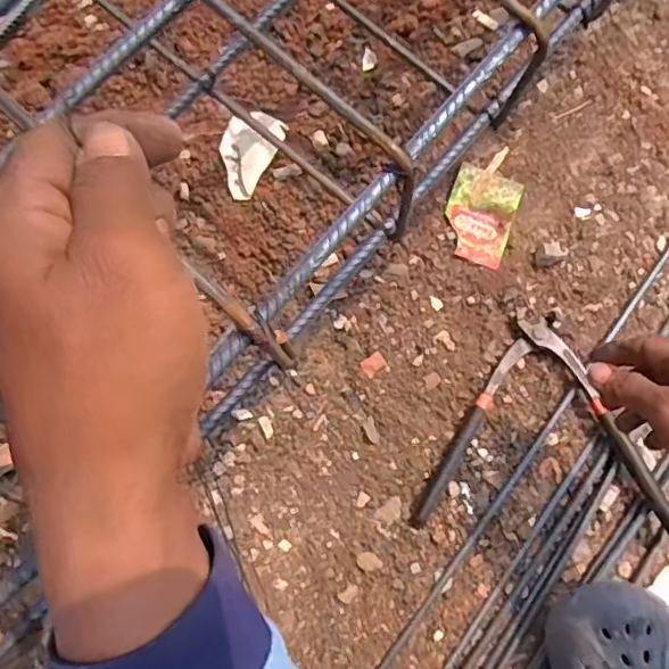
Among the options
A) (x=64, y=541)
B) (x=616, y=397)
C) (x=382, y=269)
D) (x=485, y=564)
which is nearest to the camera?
(x=64, y=541)

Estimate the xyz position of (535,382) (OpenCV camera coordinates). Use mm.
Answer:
(180, 43, 573)

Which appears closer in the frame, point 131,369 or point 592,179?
point 131,369

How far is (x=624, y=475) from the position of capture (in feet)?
1.79

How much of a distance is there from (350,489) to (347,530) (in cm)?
3.4

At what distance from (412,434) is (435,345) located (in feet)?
0.27

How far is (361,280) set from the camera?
1.922ft

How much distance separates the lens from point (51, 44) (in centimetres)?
65.6

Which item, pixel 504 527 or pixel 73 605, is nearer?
pixel 73 605

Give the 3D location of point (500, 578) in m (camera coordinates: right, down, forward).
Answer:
(0.139, 0.204, 0.533)

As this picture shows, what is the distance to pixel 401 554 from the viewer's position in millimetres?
538

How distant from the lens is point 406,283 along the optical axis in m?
0.59

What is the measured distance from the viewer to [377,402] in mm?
568

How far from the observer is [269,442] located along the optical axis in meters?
0.56

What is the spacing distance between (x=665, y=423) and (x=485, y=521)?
213 millimetres

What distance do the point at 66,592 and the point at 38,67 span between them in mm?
636

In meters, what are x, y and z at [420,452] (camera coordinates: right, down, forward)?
(0.076, 0.104, 0.561)

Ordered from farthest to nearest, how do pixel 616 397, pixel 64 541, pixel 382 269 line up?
pixel 382 269 → pixel 616 397 → pixel 64 541

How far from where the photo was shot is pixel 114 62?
354 millimetres

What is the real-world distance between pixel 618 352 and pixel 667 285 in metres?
0.19

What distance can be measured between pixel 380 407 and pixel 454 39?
386 millimetres

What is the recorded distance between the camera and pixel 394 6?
2.179ft

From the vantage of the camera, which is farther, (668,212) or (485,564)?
(668,212)
